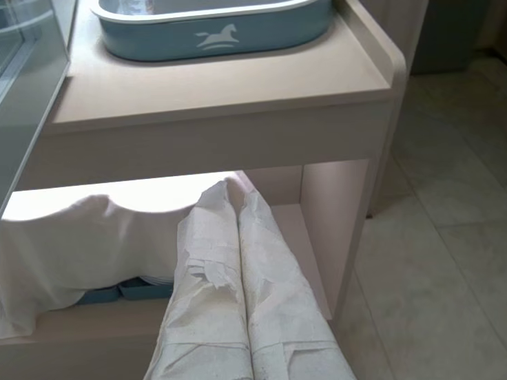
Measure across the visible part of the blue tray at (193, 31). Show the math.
Actual size ≈ 31.0 cm
Edge pixels: (101, 31), (326, 31)
Apparent size = 326 − 101 = 225 px
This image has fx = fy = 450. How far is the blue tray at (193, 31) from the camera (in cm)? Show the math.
Distance = focal length × actual size / apparent size = 450 × 31.0 / 225 = 62.0 cm
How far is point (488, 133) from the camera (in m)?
1.790
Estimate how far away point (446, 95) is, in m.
1.972
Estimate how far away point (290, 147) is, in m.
0.570
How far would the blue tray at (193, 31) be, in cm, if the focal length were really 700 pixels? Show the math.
Distance = focal length × actual size / apparent size = 700 × 31.0 / 225 = 96.4 cm
